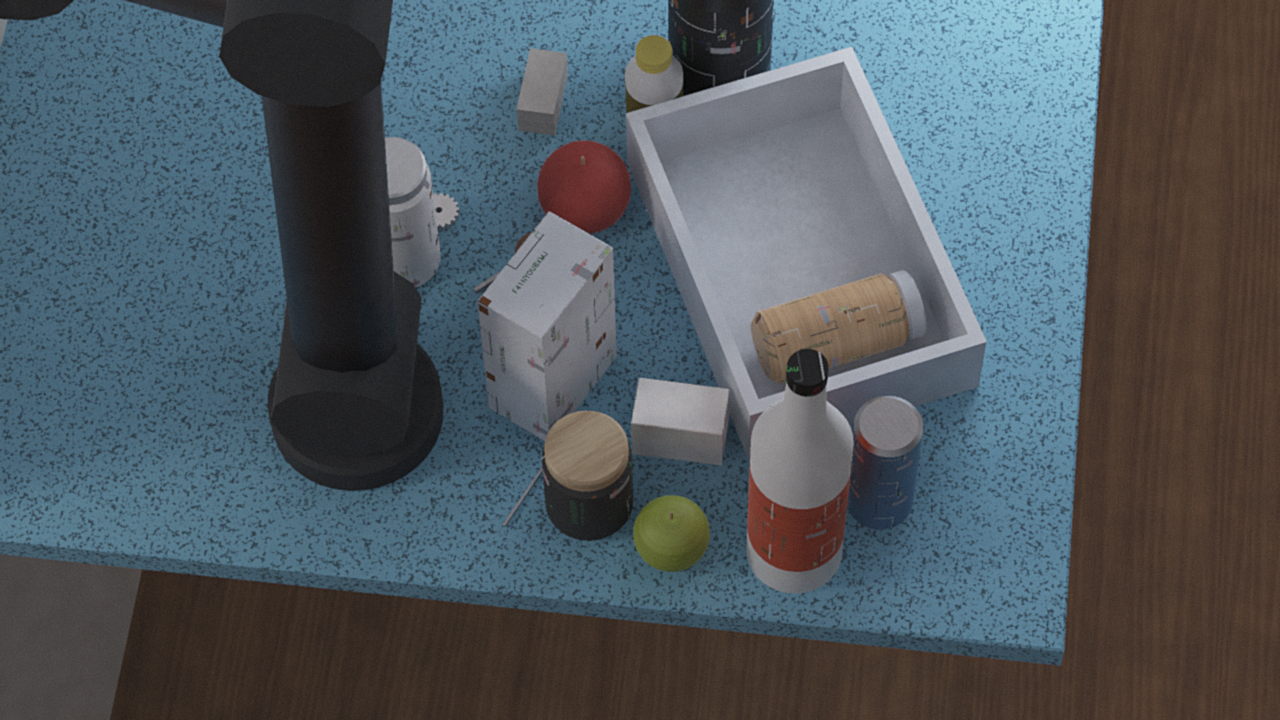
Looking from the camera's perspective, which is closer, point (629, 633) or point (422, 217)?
point (422, 217)

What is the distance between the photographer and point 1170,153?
3.813m

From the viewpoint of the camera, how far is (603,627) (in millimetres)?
3523

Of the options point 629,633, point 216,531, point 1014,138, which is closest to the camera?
point 216,531

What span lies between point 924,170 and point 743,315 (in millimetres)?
211

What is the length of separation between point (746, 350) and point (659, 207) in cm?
13.8

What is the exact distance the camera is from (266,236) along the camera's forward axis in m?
2.690

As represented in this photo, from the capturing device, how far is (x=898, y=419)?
8.031 feet

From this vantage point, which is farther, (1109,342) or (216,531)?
(1109,342)

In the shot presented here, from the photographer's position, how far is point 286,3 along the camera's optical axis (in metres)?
2.013

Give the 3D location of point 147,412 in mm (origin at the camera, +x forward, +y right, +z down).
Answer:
(2610, -401, 43)

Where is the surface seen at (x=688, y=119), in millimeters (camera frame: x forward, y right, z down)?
(2674, 40, -201)

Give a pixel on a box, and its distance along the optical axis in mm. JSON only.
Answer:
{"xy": [680, 421], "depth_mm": 2540}

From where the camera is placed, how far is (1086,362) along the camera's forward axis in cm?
367.7

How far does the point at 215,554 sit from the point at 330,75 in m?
0.602

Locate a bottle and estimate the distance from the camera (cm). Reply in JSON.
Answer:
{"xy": [799, 482], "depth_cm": 236.0}

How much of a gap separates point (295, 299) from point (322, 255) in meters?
0.092

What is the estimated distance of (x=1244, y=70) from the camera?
3869 millimetres

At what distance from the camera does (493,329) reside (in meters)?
2.479
